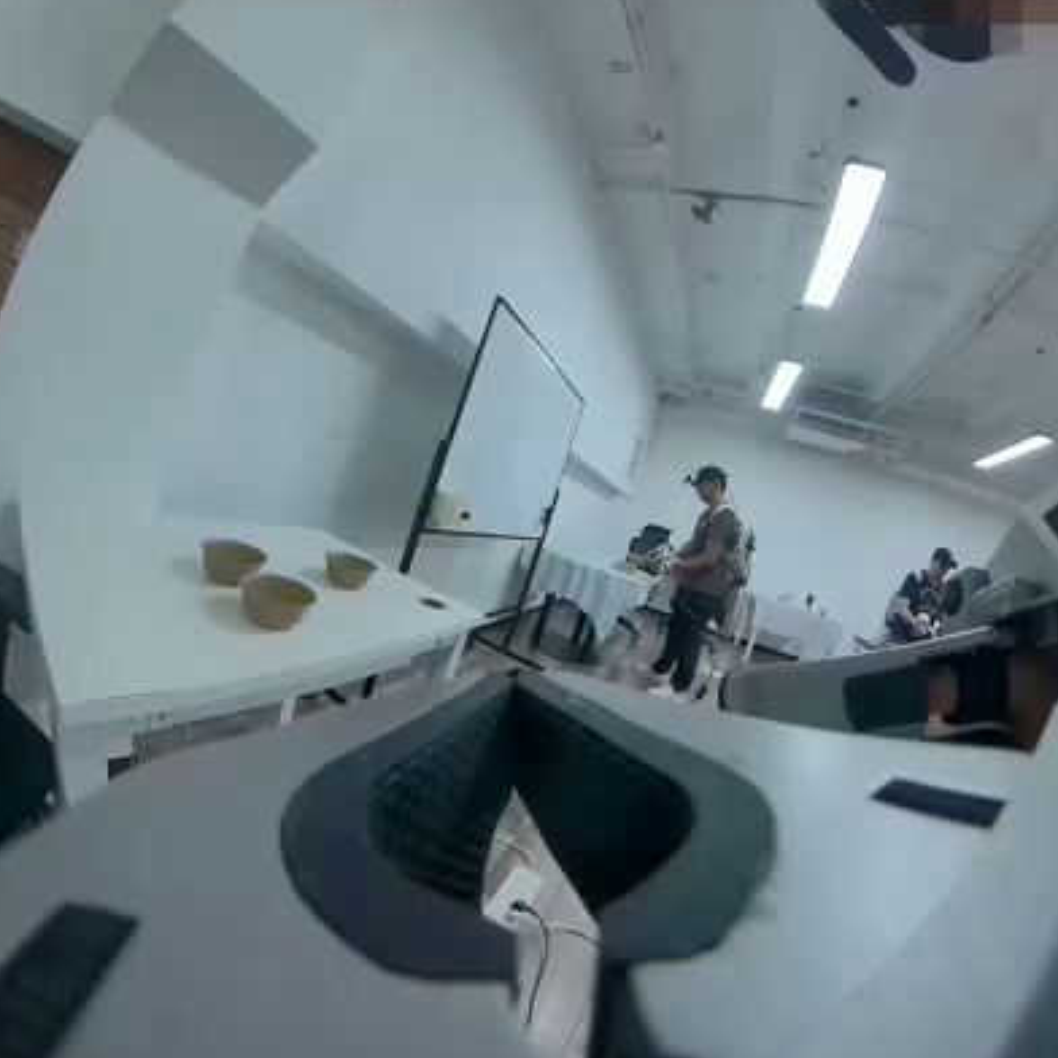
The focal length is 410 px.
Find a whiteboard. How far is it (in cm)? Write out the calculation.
Position in the image: (516, 422)
Endpoints: (481, 529), (541, 349)
Span in pixels = sqrt((541 - 481)^2 + (529 - 349)^2) = 190 px
Physical span: about 82.0 cm
Depth = focal length * physical span / span in pixels = 410 * 82.0 / 190 = 176.9 cm
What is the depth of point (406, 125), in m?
0.990
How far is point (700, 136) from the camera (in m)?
1.575
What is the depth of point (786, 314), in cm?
292.6
